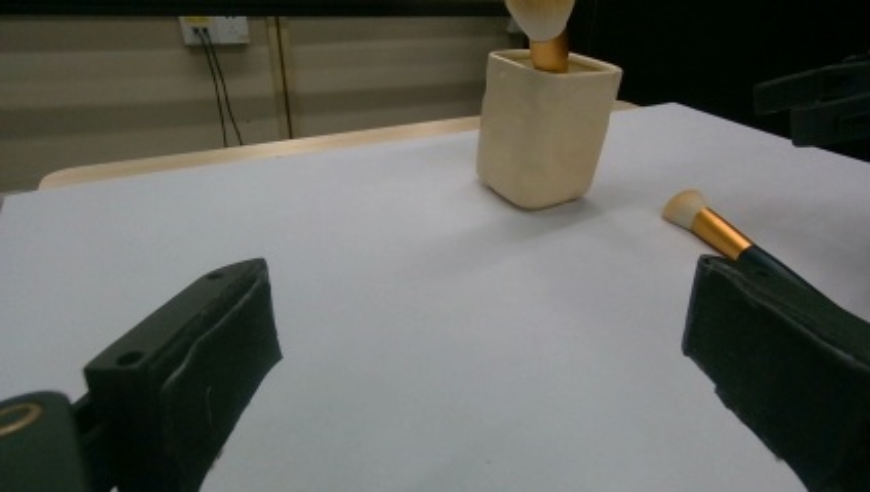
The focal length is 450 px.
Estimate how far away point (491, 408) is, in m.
0.20
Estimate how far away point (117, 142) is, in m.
1.25
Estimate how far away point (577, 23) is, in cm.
126.8
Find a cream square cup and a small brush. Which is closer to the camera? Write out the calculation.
Cream square cup: pixel (544, 115), depth ≈ 31.3 cm
Small brush: pixel (542, 23), depth ≈ 26.9 cm
Depths: 26.9 < 31.3
Closer: small brush
